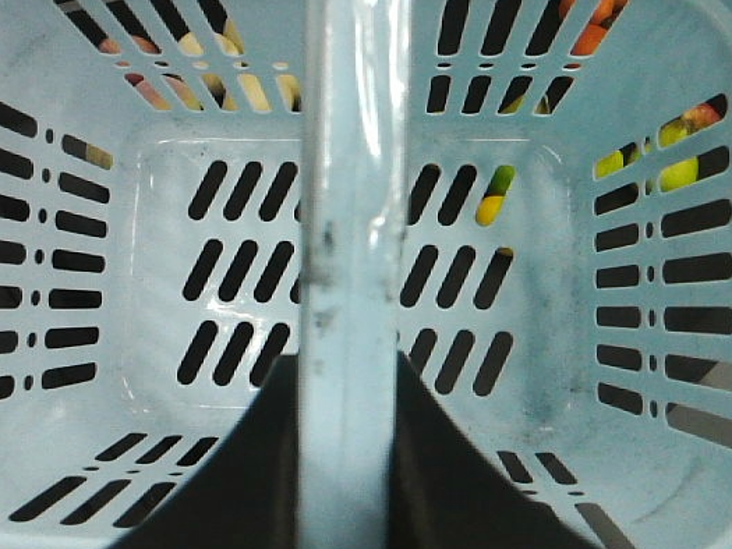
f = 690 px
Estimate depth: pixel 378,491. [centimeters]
~8.7 centimeters
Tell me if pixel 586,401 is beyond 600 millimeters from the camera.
no
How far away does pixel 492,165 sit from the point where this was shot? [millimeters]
~344 millimeters
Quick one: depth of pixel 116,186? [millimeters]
~335 millimeters
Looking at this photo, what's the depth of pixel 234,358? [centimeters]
~35.2 centimeters
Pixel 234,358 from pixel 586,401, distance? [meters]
~0.168 meters
